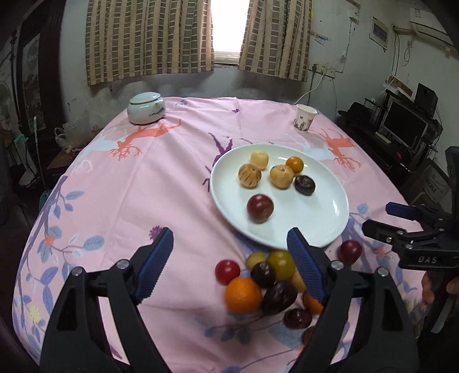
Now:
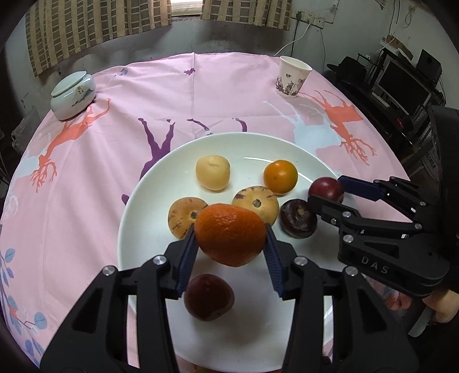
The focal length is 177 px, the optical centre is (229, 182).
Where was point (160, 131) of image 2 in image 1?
[224, 141]
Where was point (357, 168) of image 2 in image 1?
[345, 172]
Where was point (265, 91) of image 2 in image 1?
[286, 128]
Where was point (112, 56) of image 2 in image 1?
[161, 88]
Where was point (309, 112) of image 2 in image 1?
[314, 141]
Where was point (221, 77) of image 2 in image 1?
[257, 117]
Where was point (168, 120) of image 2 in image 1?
[227, 137]
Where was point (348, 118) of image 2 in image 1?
[342, 145]
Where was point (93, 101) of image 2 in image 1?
[163, 117]
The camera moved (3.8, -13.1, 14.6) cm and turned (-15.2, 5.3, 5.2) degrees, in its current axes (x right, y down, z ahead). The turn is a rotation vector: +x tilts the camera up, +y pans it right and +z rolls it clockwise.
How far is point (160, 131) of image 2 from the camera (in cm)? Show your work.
Match in image 1: (224, 141)
Lens distortion: too large to triangulate
Estimated depth ≈ 24.4 cm
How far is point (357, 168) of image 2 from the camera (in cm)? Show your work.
Match in image 1: (345, 172)
Lens distortion: too large to triangulate
Estimated depth ≈ 24.3 cm
